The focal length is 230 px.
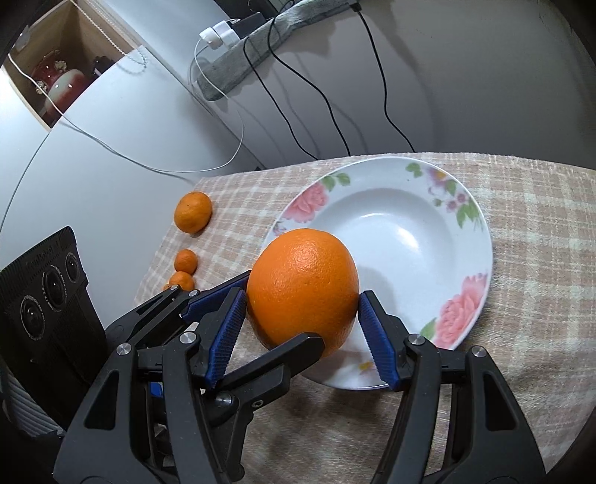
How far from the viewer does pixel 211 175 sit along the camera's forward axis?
21.98 inches

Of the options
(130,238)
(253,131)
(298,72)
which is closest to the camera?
(298,72)

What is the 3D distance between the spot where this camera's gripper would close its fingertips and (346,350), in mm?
48

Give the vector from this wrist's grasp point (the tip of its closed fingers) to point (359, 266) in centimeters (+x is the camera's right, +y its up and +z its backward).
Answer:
(4.6, 1.2, -4.7)

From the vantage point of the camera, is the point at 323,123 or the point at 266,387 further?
the point at 323,123

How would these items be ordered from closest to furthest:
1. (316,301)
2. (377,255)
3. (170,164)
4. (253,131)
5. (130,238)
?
(316,301) < (377,255) < (130,238) < (170,164) < (253,131)

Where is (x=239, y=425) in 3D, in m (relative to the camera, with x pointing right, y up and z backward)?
(-0.022, -0.071, -0.061)

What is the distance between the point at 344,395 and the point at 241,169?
0.61m

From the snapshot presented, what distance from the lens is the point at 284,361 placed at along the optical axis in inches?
3.23

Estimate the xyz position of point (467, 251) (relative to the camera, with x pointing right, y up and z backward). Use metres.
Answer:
(0.104, -0.010, -0.114)

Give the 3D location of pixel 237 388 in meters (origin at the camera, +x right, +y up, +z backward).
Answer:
(-0.024, -0.059, -0.072)

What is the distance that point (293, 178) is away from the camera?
298 mm

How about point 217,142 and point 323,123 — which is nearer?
point 323,123

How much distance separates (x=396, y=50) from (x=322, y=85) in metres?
0.16

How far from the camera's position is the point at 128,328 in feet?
0.37

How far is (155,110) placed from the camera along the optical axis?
40.5cm

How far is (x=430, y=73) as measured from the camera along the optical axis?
0.791 ft

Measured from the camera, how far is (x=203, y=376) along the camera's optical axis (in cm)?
6.0

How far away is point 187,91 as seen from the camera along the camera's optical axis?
0.46 meters

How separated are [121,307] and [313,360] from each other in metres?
0.52

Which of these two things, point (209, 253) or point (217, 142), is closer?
point (209, 253)

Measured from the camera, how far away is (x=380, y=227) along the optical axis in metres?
0.18

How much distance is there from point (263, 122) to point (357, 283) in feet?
1.65

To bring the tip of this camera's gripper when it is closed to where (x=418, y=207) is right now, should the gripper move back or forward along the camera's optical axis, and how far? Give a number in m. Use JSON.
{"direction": "forward", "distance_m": 0.030}

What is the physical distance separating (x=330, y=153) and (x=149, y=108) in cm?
45.6

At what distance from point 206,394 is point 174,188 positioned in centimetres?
52.3

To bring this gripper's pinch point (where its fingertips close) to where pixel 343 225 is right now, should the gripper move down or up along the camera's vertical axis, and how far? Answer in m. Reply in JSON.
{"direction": "up", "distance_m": 0.045}
